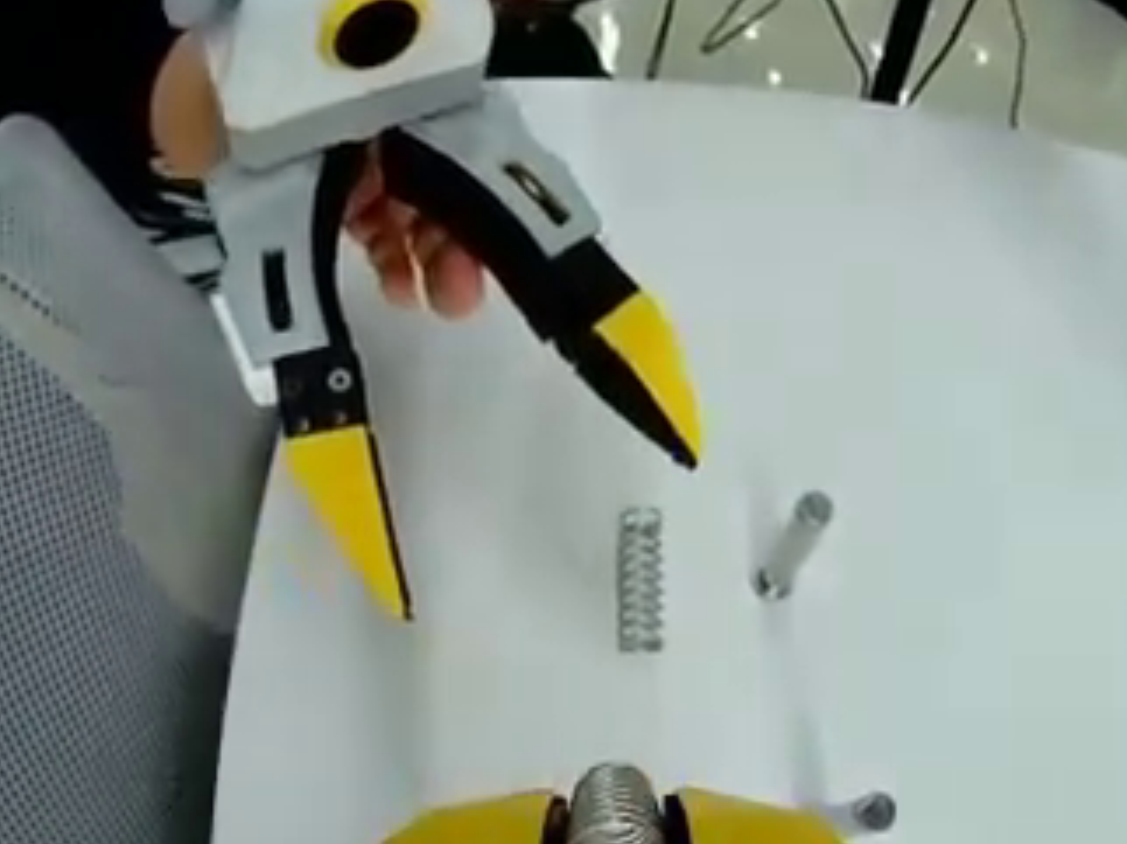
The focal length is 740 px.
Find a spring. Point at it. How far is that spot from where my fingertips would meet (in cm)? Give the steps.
Where the fingertips would meet: at (610, 815), depth ≈ 12.5 cm
Spring: at (642, 590), depth ≈ 26.4 cm
Ahead = object depth - fingertip depth = 26.4 - 12.5 = 13.9 cm
Right of the fingertips ≈ 1.5 cm
Down from the fingertips ≈ -2.1 cm
Total distance = √(ahead² + right² + down²) = √(13.9² + 1.5² + (-2.1)²) = 14.1 cm
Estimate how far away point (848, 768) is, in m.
0.232
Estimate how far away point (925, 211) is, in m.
0.399
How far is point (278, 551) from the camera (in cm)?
27.2
